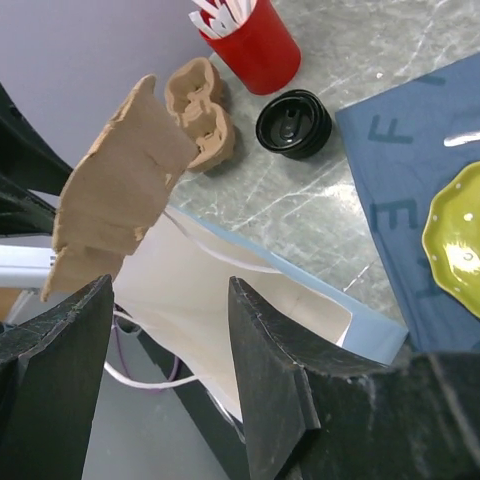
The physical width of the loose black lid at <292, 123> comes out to 9.5 cm.
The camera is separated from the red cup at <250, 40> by 57.0 cm.
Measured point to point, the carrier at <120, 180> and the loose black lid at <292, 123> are 43.7 cm apart.
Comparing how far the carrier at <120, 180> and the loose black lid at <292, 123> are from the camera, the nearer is the carrier.
